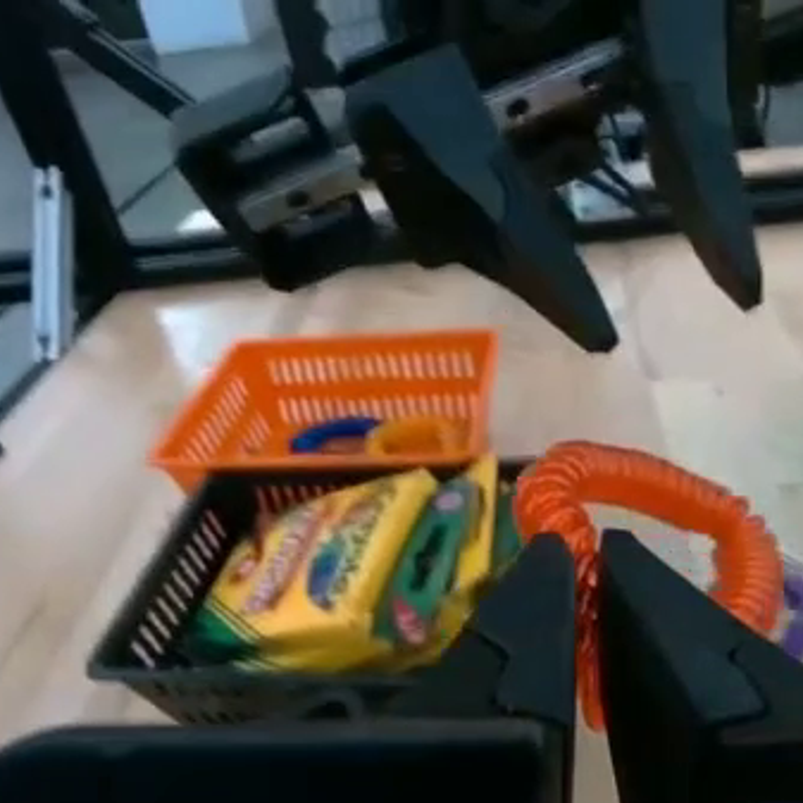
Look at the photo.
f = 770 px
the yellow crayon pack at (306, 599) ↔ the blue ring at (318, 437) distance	17.2 cm
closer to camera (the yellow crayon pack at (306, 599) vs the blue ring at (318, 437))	the yellow crayon pack
